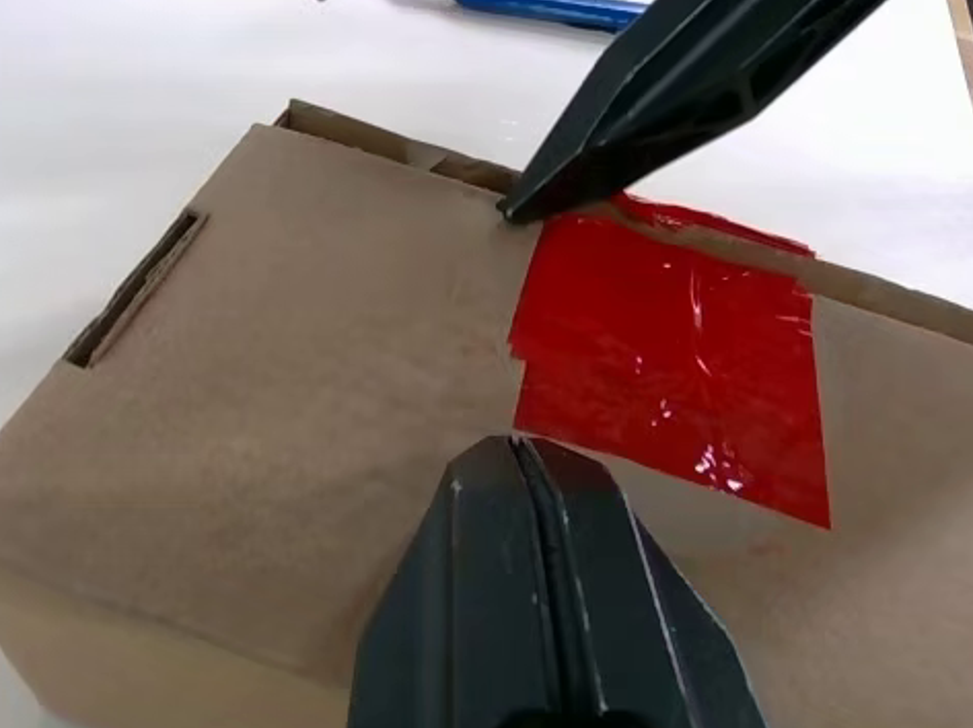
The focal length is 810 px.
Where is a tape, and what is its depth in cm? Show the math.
Pixel: (669, 358)
Endpoints: (520, 291), (818, 387)
Apparent span = √((818 − 520)² + (387 − 291)²) = 313 px
True span ≈ 4.7 cm
Depth = focal length × true span ÷ apparent span = 810 × 4.7 ÷ 313 = 12.2 cm
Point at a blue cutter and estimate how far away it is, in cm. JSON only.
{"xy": [525, 1], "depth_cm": 28.8}
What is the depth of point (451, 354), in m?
0.11
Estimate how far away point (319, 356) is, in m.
0.11
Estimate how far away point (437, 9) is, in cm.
28.8
